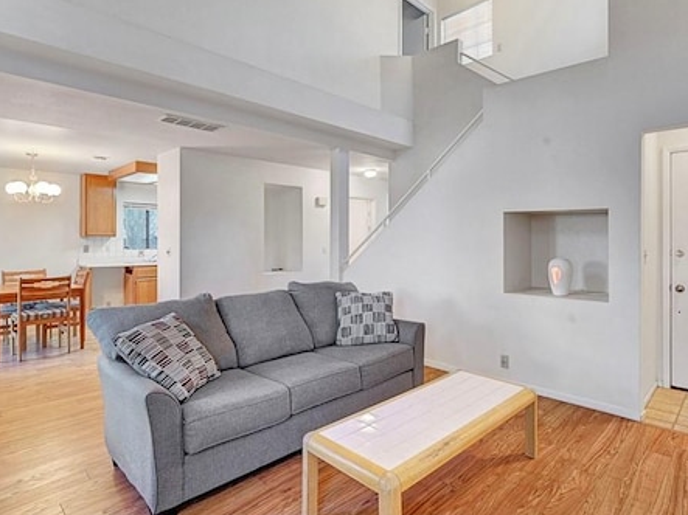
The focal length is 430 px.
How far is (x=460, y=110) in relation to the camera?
202 inches

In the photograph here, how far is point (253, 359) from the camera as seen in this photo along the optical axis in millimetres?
2933

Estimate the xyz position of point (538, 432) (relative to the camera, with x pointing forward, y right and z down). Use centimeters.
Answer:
(293, 135, 120)

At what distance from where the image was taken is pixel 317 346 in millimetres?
3322

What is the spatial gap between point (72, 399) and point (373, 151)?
13.3 feet

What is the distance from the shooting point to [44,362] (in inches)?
188

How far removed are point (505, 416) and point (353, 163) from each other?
15.0ft

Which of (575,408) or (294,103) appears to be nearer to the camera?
(575,408)

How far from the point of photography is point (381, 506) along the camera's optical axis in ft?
5.36

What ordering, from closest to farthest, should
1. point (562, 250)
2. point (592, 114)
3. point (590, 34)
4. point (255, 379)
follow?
point (255, 379) → point (592, 114) → point (562, 250) → point (590, 34)

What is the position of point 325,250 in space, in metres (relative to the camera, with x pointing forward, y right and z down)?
(7.18, -0.29, -0.13)

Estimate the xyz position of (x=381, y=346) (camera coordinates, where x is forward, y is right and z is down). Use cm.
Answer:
(328, 29, 67)

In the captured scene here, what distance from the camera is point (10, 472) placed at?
2.58 m

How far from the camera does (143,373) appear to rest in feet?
7.49

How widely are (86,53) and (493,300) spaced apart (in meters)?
3.66

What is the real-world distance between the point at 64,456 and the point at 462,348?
10.3 feet

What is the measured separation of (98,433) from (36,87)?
2.43 m

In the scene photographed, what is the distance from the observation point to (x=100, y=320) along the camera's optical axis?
100 inches

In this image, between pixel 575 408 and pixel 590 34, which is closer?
pixel 575 408

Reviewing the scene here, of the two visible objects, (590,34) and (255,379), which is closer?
(255,379)

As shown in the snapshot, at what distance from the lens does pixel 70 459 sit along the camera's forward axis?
2.70 m

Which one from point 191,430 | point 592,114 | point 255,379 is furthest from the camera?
point 592,114

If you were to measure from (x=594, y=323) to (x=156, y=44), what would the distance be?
3.97 meters
